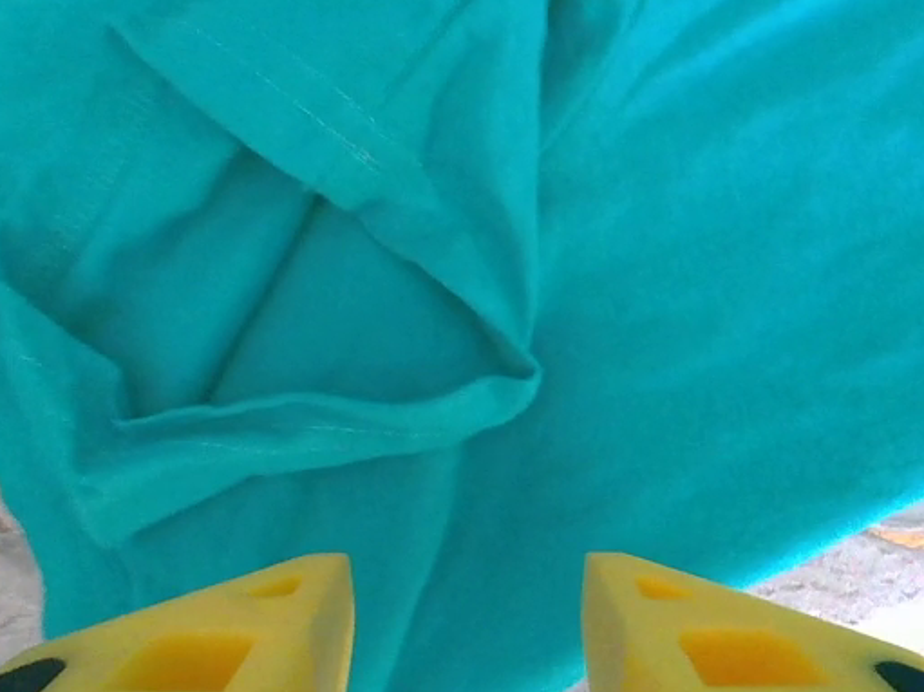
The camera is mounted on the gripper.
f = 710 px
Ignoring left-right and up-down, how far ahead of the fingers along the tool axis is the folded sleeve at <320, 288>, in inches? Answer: 3.2 inches
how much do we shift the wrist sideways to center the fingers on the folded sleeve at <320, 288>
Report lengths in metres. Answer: 0.033 metres to the left
